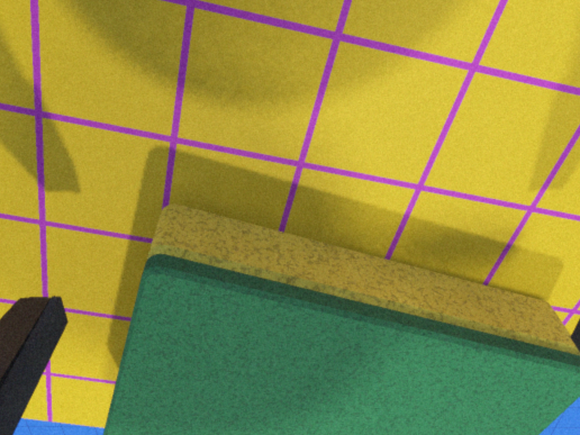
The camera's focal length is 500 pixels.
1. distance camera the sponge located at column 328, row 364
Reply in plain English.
The camera is 113 millimetres from the sponge located at column 328, row 364.
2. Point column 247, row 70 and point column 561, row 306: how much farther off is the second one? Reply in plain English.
About 41 millimetres further away.
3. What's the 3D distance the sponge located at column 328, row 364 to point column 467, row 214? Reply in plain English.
Approximately 49 millimetres.
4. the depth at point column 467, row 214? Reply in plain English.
123 millimetres or so.
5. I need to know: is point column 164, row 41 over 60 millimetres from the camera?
yes
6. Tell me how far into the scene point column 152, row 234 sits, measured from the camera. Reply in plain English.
About 122 millimetres.
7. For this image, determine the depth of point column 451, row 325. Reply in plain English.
Point column 451, row 325 sits about 114 millimetres away.
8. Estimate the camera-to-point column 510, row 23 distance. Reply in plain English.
98 millimetres, roughly.
